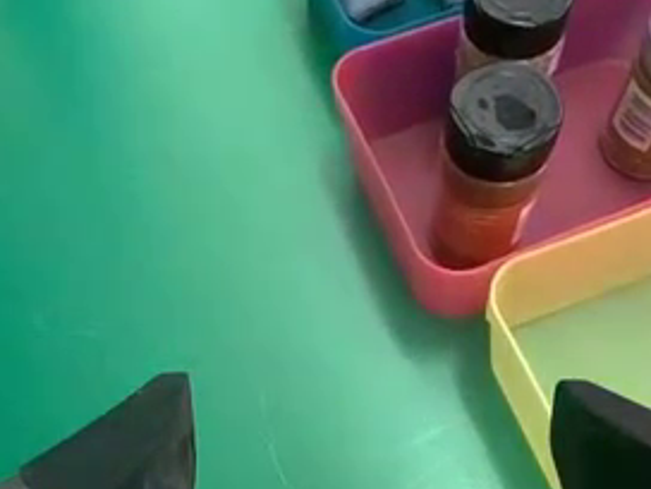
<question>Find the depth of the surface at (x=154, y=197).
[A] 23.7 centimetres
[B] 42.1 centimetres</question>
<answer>B</answer>
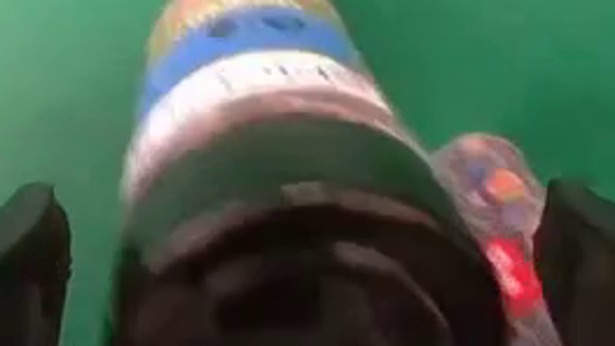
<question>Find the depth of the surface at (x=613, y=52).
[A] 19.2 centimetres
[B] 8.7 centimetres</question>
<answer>A</answer>
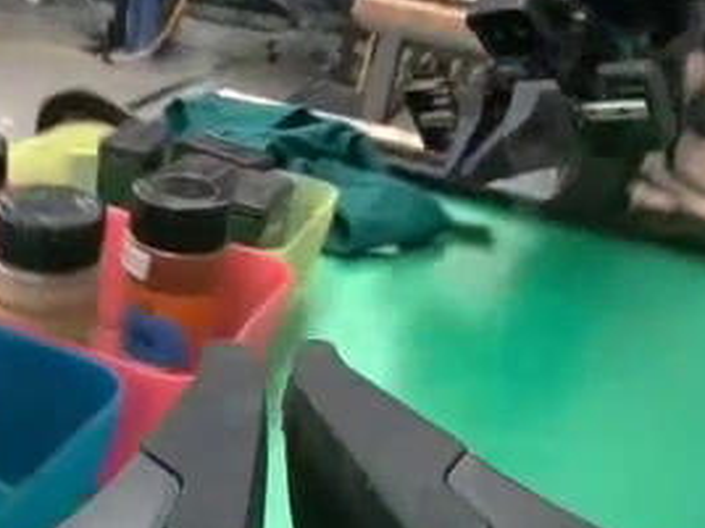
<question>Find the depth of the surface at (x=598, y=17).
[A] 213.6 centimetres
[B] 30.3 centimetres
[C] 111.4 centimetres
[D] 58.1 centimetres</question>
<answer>D</answer>
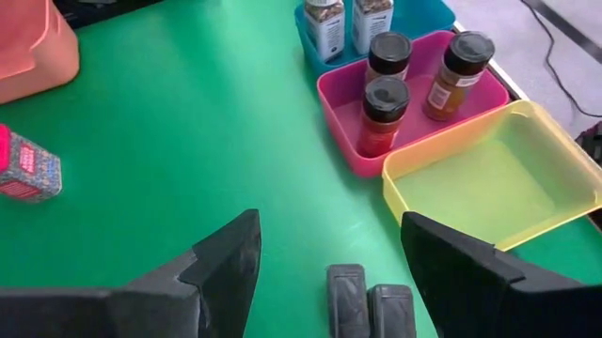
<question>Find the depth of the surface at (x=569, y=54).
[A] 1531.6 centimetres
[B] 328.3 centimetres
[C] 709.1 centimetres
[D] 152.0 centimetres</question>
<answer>D</answer>
